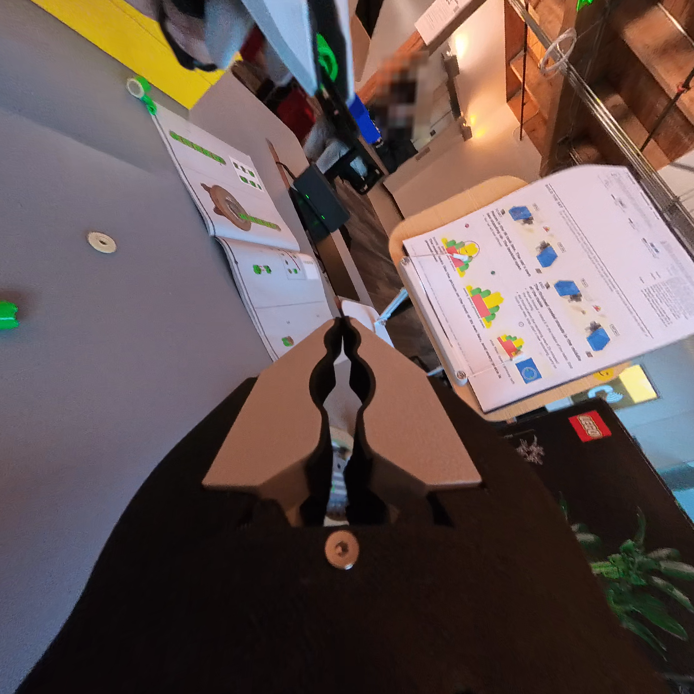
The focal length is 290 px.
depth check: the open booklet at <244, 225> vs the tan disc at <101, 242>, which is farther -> the open booklet
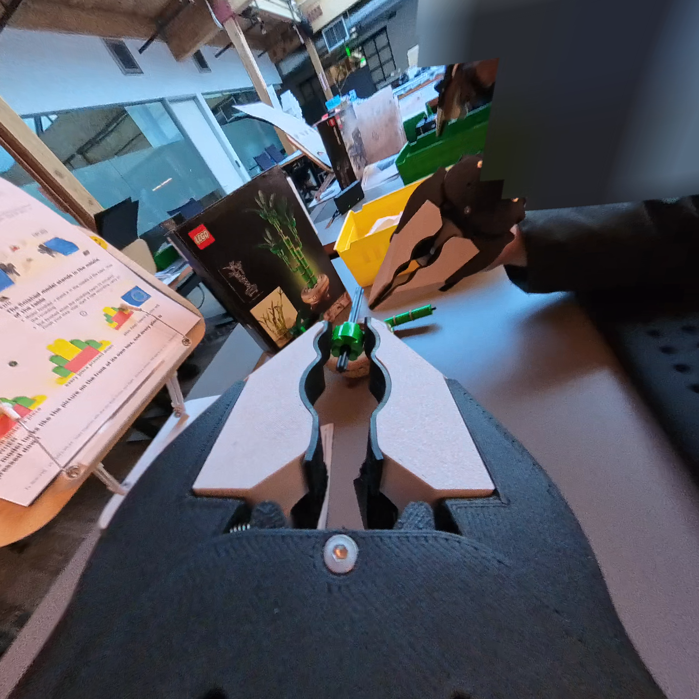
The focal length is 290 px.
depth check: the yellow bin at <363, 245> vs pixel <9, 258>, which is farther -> the yellow bin at <363, 245>
